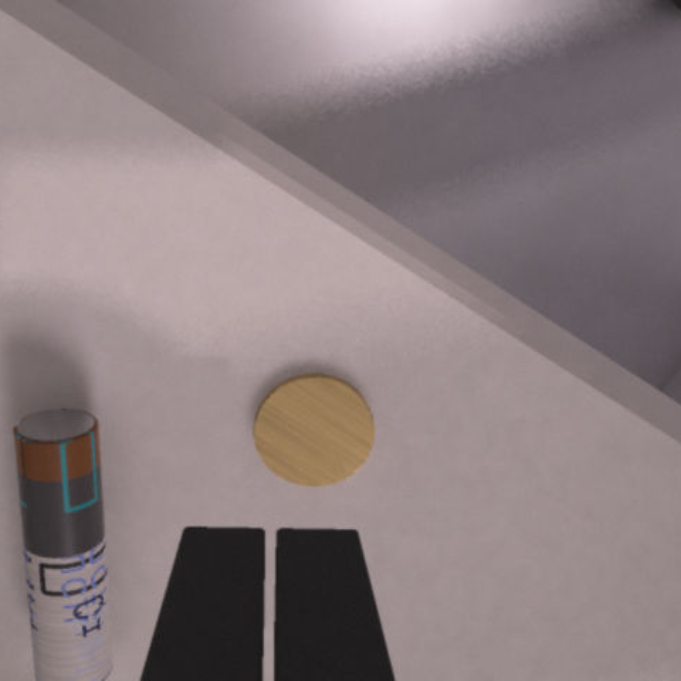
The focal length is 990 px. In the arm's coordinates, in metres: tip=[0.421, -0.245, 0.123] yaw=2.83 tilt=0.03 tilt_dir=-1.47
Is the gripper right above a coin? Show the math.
Coin: pixel (314, 430)
Going straight down, the gripper lands at: (279, 345)
Error right in the picture ~ 0.006 m
Error up in the picture ~ -0.015 m
Picture right, in the arm's axes = (cos(yaw), sin(yaw)) = (cos(2.83), sin(2.83)) = (-0.952, 0.307)
Picture up, in the arm's axes = (-sin(yaw), cos(yaw)) = (-0.307, -0.952)
Move = error right * picture right + error up * picture up = 0.006 * (-0.952, 0.307) + (-0.015) * (-0.307, -0.952) = (-0.001, 0.016) m
New position = tip + move = (0.421, -0.245) + (-0.001, 0.016) = (0.420, -0.229) m
Length of the move = sqrt((-0.001)**2 + 0.016**2) = 0.016 m
Lined up (within 0.02 m)? 0.016 < 0.02, so yes
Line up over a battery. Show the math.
Battery: pixel (64, 544)
Going straight down, the gripper lands at: (279, 345)
Error right in the picture ~ -0.036 m
Error up in the picture ~ -0.032 m
Picture right, in the arm's axes = (cos(yaw), sin(yaw)) = (cos(2.83), sin(2.83)) = (-0.952, 0.307)
Picture up, in the arm's axes = (-sin(yaw), cos(yaw)) = (-0.307, -0.952)
Move = error right * picture right + error up * picture up = -0.036 * (-0.952, 0.307) + (-0.032) * (-0.307, -0.952) = (0.044, 0.019) m
New position = tip + move = (0.421, -0.245) + (0.044, 0.019) = (0.465, -0.226) m
Length of the move = sqrt(0.044**2 + 0.019**2) = 0.048 m
Lined up before moving (within 0.02 m)? 0.048 >= 0.02, so no
